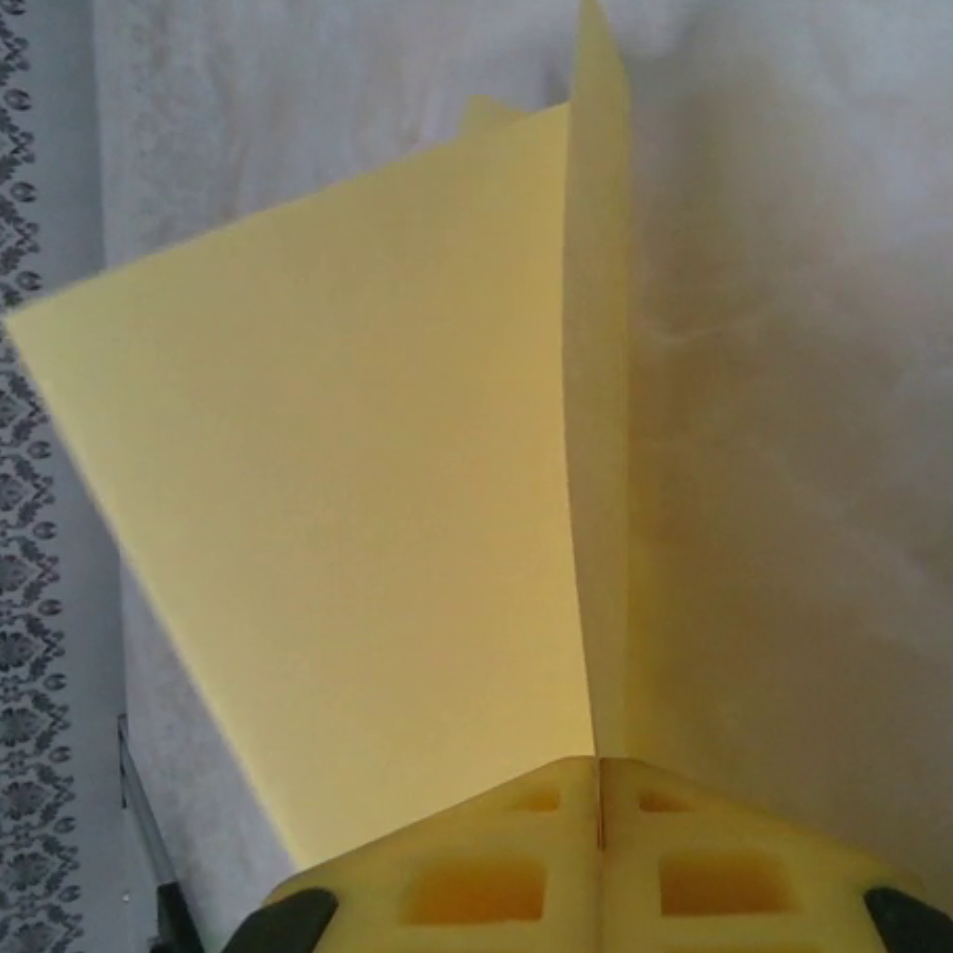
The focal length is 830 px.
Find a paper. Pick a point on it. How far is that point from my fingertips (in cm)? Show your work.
Where the fingertips would meet: pixel (597, 803), depth ~ 9.3 cm
Paper: pixel (308, 409), depth ~ 11.5 cm
Forward = object depth - fingertip depth = 11.5 - 9.3 = 2.2 cm
Right of the fingertips ~ -4.0 cm
Down from the fingertips ~ -4.7 cm
Total distance = sqrt(forward**2 + right**2 + down**2) = sqrt(2.2**2 + (-4.0)**2 + (-4.7)**2) = 6.6 cm
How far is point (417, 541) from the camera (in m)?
0.118
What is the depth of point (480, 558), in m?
0.117
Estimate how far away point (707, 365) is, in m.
0.104
